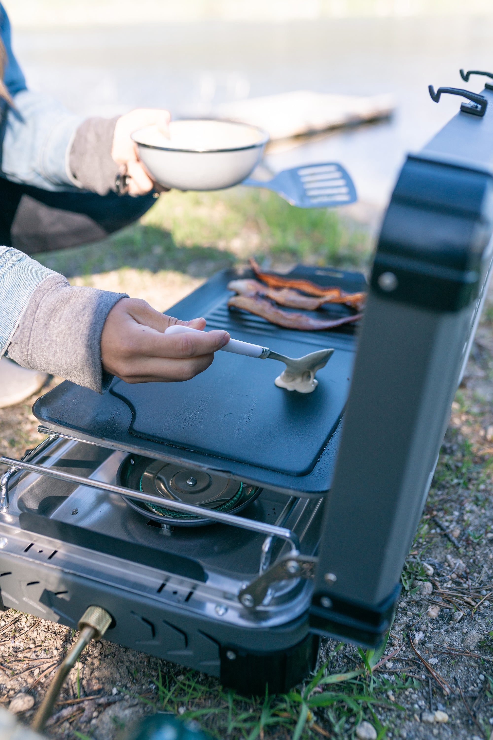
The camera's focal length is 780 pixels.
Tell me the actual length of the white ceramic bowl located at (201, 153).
13.9 centimeters
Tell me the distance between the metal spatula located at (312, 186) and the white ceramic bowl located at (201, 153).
19.4 centimeters
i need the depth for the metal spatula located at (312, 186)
97.6 centimeters
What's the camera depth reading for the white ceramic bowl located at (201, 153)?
83.2 centimeters
